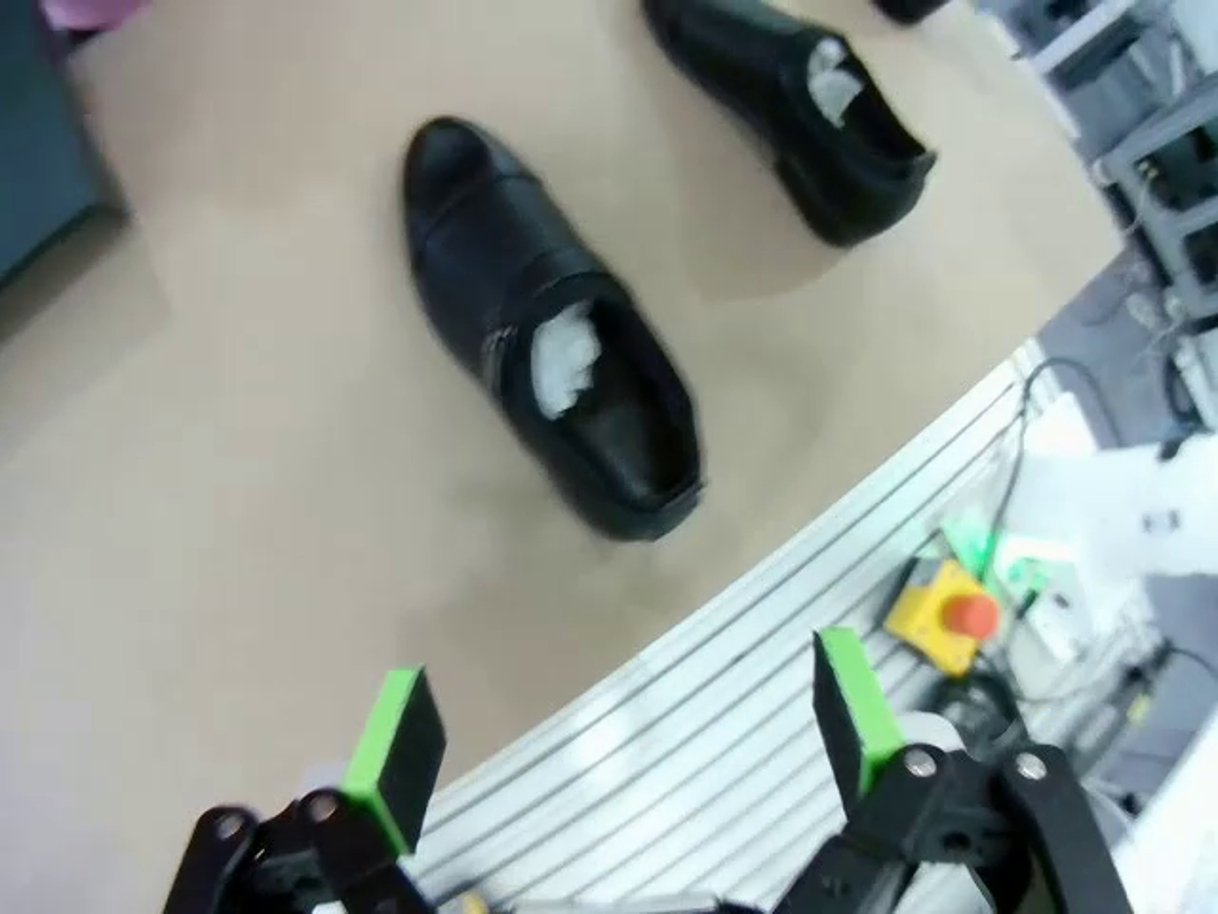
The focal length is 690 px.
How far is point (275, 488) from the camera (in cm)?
36.1
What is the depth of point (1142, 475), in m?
0.440
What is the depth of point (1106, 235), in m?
0.522
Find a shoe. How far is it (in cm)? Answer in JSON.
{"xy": [522, 303], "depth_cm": 31.1}
